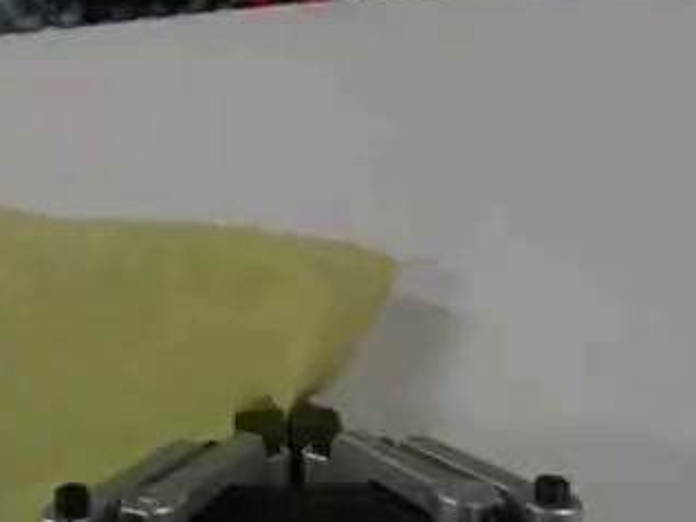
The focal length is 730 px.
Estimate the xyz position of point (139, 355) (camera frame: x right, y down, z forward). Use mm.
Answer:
(-76, 34, 258)

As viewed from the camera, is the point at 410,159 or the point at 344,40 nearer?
the point at 410,159

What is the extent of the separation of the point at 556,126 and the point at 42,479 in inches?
10.43

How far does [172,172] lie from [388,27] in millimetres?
184

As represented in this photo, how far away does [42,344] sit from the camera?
0.877ft

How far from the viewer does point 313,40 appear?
46.8cm

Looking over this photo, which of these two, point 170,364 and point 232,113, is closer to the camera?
point 170,364

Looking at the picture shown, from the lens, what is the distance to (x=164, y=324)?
268 mm

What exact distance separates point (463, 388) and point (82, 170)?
0.245m

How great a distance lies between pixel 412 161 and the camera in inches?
13.52

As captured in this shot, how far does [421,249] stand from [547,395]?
0.271ft

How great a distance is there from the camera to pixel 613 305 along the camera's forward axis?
0.846 feet

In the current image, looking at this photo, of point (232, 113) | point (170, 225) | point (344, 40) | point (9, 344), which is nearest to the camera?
point (9, 344)

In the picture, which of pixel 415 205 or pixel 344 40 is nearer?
pixel 415 205

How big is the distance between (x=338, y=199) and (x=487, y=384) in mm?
122

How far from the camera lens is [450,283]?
27.7cm

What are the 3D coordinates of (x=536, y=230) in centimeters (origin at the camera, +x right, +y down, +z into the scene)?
(7.2, -1.2, 29.4)

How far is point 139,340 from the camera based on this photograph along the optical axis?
264 mm

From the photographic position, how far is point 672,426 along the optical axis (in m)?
0.218

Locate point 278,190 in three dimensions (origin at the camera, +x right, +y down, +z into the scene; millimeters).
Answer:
(-33, -33, 338)

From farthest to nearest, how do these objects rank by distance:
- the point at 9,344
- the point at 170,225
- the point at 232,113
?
the point at 232,113 → the point at 170,225 → the point at 9,344

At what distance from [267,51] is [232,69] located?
0.093ft

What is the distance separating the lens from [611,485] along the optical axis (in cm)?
20.5
